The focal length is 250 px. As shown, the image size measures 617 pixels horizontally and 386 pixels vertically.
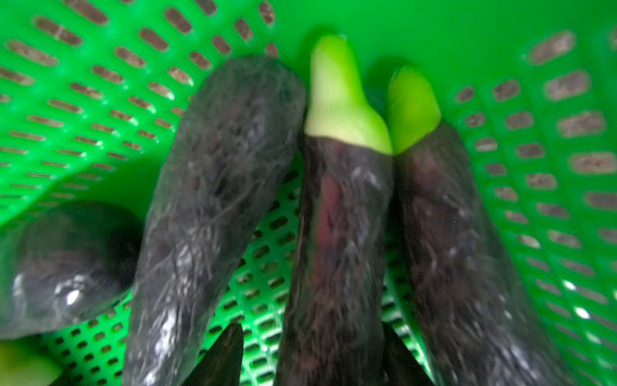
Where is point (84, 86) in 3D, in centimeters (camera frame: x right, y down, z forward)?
(-6.4, -2.8, 6.9)

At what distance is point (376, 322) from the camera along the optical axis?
0.064 metres

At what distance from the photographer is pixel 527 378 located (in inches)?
2.39

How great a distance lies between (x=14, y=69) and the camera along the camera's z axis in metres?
0.060

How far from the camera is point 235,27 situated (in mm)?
64

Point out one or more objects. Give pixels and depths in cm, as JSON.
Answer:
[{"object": "green basket", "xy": [491, 23], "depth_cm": 6.5}]

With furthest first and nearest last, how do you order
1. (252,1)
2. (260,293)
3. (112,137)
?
1. (260,293)
2. (112,137)
3. (252,1)

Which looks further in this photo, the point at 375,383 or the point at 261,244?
the point at 261,244

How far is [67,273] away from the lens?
0.079 meters

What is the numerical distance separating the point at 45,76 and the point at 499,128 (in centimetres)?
13.1

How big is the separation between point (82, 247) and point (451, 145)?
0.120 metres

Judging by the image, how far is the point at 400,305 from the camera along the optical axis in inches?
4.06

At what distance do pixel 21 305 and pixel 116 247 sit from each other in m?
0.033

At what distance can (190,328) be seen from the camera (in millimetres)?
70

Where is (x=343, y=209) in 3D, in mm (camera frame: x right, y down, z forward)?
(9, 4, 63)

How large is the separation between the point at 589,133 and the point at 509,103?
0.062 ft

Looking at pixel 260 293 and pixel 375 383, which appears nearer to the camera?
pixel 375 383

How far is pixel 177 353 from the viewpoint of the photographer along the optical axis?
0.230 ft
